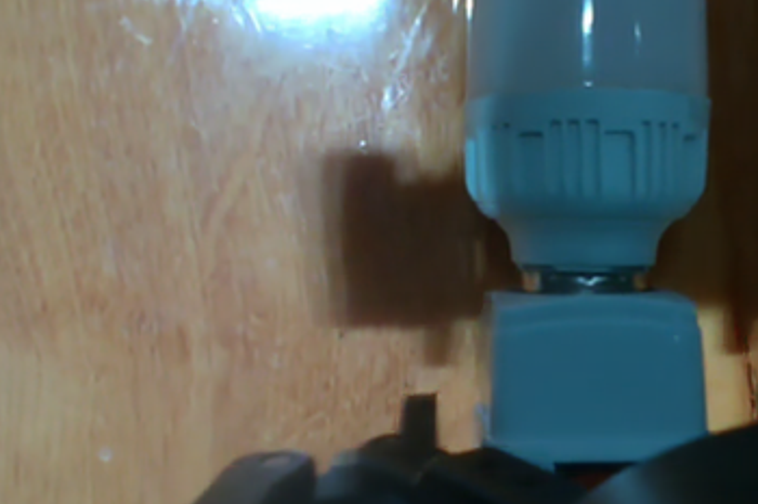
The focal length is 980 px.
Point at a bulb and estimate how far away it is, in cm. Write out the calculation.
Pixel: (590, 107)
Edges: (468, 96), (704, 96)
Apparent span = 704 - 468 = 236 px
Actual span ≈ 4.5 cm
Depth = focal length * actual span / apparent span = 980 * 4.5 / 236 = 18.7 cm
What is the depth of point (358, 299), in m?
0.247
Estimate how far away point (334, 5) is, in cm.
22.6
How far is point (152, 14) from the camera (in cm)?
22.6
